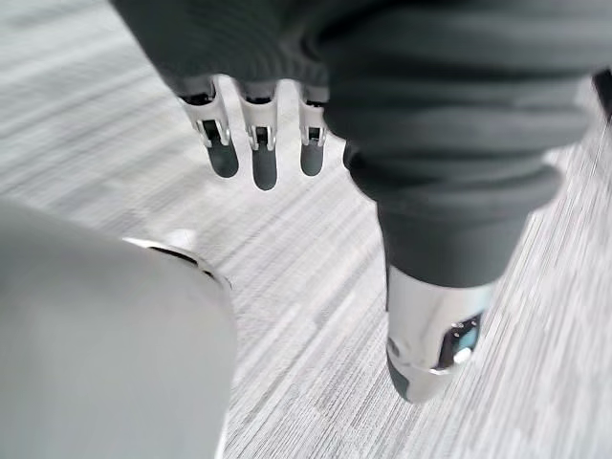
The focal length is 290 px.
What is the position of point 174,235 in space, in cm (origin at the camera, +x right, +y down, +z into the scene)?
(-26.5, -0.4, 55.2)

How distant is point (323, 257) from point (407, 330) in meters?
0.61

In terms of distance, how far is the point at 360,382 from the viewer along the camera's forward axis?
0.70 metres

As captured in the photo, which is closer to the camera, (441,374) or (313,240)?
(441,374)

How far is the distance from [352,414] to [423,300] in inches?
28.15

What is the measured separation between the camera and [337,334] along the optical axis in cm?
68.5

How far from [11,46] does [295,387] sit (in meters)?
0.82

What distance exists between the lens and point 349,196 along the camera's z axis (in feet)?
2.51

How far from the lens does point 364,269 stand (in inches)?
29.65

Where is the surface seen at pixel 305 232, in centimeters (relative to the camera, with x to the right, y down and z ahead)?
(-1.8, -1.2, 68.4)

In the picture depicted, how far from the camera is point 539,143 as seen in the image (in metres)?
0.06

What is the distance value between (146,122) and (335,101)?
0.64m

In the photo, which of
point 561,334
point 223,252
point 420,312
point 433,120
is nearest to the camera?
point 433,120

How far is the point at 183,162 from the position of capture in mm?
582

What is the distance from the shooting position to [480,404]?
0.90 m

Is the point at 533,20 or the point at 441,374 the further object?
the point at 441,374

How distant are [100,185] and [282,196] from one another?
0.34 meters

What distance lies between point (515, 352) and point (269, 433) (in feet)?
3.10

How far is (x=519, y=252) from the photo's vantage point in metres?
1.15

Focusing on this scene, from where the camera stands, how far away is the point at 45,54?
19.92 inches

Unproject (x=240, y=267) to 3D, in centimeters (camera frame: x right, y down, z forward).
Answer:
(-15.0, 6.1, 59.6)

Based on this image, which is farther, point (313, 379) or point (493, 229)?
point (313, 379)

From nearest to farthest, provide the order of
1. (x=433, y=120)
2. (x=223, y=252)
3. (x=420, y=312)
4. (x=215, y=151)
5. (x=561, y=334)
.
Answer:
(x=433, y=120) → (x=420, y=312) → (x=215, y=151) → (x=223, y=252) → (x=561, y=334)
